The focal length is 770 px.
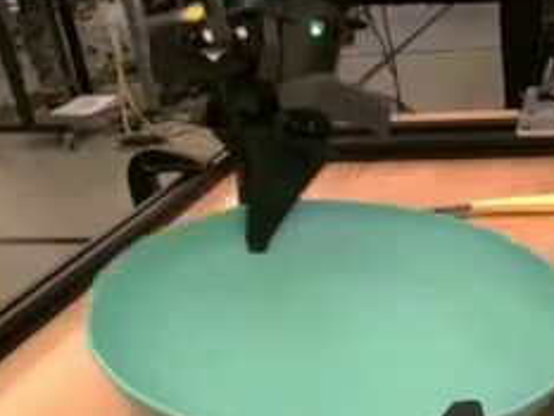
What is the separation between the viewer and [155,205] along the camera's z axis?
0.733 m

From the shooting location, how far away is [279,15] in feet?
1.575

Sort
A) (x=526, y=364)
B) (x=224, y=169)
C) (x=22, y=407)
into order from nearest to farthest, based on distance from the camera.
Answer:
1. (x=526, y=364)
2. (x=22, y=407)
3. (x=224, y=169)

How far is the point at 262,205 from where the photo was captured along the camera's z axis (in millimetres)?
498

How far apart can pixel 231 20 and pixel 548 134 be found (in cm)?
40.6

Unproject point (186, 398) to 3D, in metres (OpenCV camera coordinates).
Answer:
(-0.045, 0.097, 0.402)

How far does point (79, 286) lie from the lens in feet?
1.961

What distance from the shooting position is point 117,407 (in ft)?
1.452

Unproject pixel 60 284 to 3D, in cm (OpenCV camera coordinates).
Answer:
(-14.7, 5.5, 57.9)

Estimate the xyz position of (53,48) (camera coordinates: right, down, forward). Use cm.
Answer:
(-121.8, -88.1, 482.6)

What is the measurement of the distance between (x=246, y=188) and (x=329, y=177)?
0.998 feet

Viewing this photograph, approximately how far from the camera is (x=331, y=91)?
1.482ft

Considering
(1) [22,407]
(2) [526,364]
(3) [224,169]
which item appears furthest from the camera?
(3) [224,169]

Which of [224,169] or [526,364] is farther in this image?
[224,169]

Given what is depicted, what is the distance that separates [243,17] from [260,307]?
173mm

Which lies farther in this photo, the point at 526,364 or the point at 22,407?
the point at 22,407

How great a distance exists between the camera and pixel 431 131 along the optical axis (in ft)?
2.775

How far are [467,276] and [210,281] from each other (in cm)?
15.8

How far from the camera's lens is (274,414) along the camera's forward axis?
0.396 m

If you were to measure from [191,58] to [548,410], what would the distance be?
0.284 meters

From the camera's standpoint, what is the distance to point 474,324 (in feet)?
1.409

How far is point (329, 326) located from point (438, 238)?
0.288 ft
